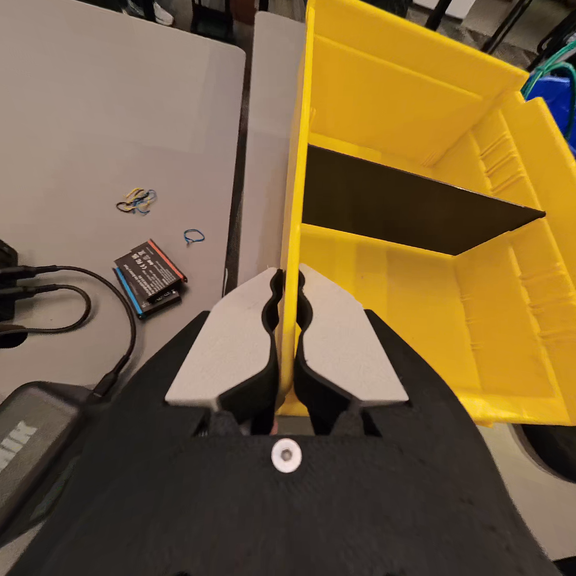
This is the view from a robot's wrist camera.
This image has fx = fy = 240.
1. Pick the nearer of point (19, 468) and point (409, 322).
point (19, 468)
2. Pick the nearer of point (136, 165) and point (170, 389).
point (170, 389)
3. Pick the nearer of point (381, 69) and point (290, 7).
point (381, 69)
4. Need depth of point (233, 238) from the camera. Roughly is fine. Say it as you would aloud.
thirty centimetres
5. Any idea how far point (136, 165) is from point (170, 389)? Roughly is fine. Say it as you would aloud.
thirty-three centimetres
